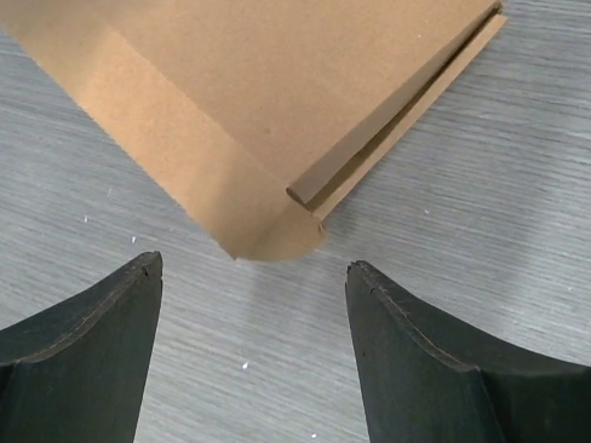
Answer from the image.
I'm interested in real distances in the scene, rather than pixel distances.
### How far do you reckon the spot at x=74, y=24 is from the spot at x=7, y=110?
6.1 in

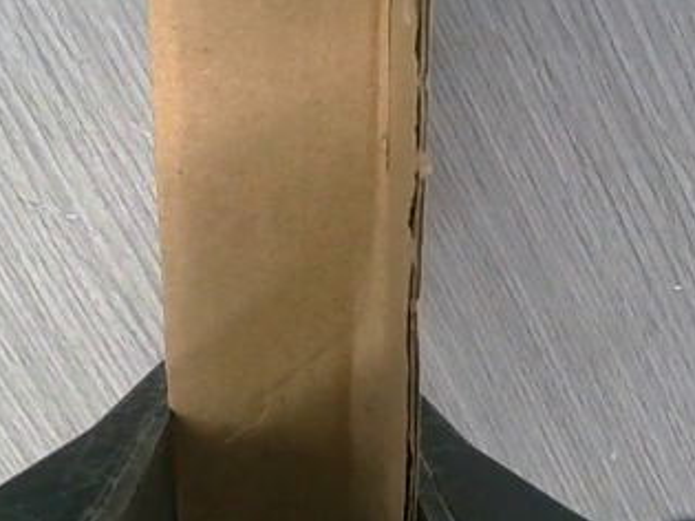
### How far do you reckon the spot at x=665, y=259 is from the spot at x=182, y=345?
7.0 in

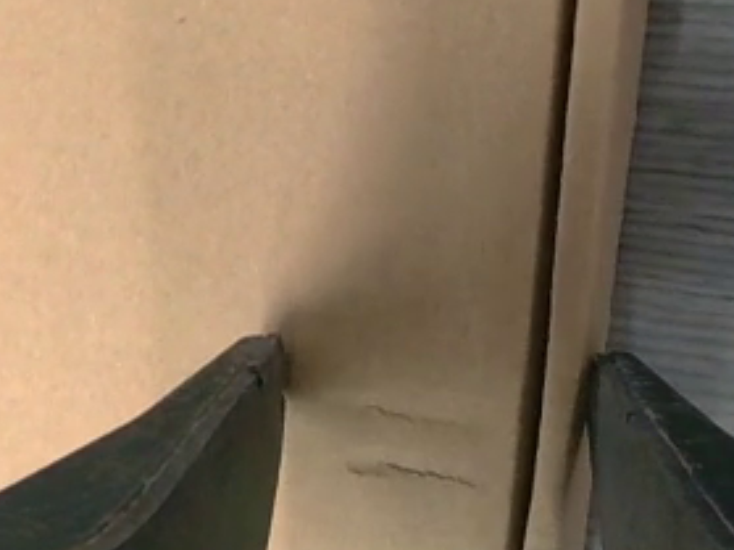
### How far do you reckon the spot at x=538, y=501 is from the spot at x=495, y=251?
1.4 in

